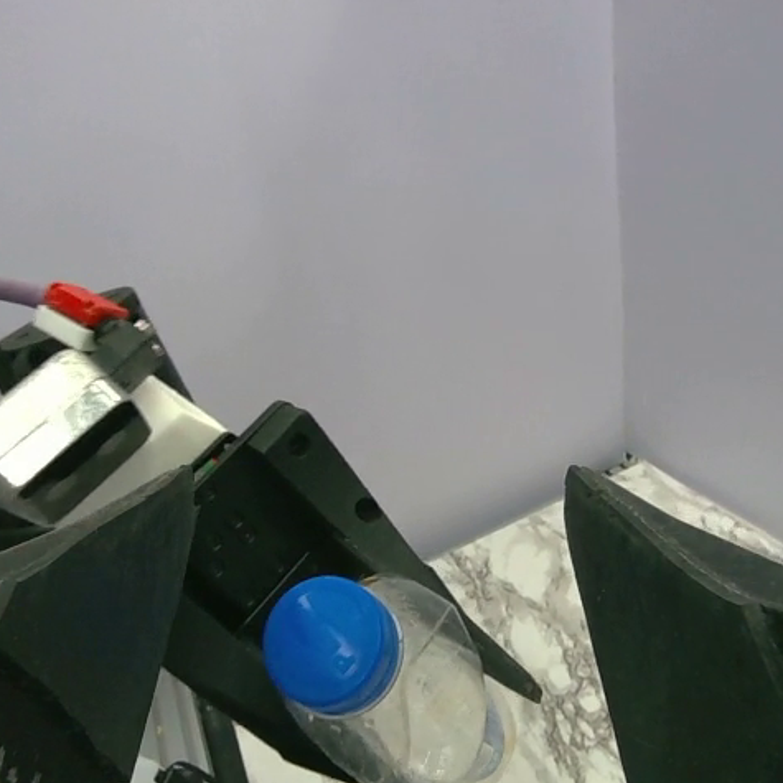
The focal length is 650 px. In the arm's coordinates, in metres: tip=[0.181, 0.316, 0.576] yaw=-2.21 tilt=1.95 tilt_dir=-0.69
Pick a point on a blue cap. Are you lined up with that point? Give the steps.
Blue cap: pixel (333, 638)
Where the gripper would land, going straight down: (425, 707)
Offset right in the image ≈ -0.014 m
Offset up in the image ≈ -0.020 m (measured in the arm's xy plane; from this camera angle, the point appears above the landing spot)
Image right, in the arm's axes = (cos(yaw), sin(yaw)) = (cos(-2.21), sin(-2.21)) = (-0.597, -0.803)
Image up, in the arm's axes = (-sin(yaw), cos(yaw)) = (0.803, -0.597)
Move = offset right × image right + offset up × image up = -0.014 × (-0.597, -0.803) + (-0.020) × (0.803, -0.597) = (-0.008, 0.023) m
New position = tip + move = (0.181, 0.316) + (-0.008, 0.023) = (0.173, 0.339) m
Length of the move = √((-0.008)² + 0.023²) = 0.024 m
Lined up (within 0.02 m)? 0.024 ≥ 0.02, so no
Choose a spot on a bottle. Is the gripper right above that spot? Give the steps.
Bottle: pixel (373, 663)
Where the gripper would land, going straight down: (425, 707)
Offset right in the image ≈ -0.005 m
Offset up in the image ≈ -0.023 m (measured in the arm's xy plane; from this camera angle, the point appears above the landing spot)
Image right, in the arm's axes = (cos(yaw), sin(yaw)) = (cos(-2.21), sin(-2.21)) = (-0.597, -0.803)
Image up, in the arm's axes = (-sin(yaw), cos(yaw)) = (0.803, -0.597)
Move = offset right × image right + offset up × image up = -0.005 × (-0.597, -0.803) + (-0.023) × (0.803, -0.597) = (-0.015, 0.018) m
New position = tip + move = (0.181, 0.316) + (-0.015, 0.018) = (0.166, 0.334) m
Length of the move = √((-0.015)² + 0.018²) = 0.023 m
Lined up (within 0.02 m)? 0.023 ≥ 0.02, so no
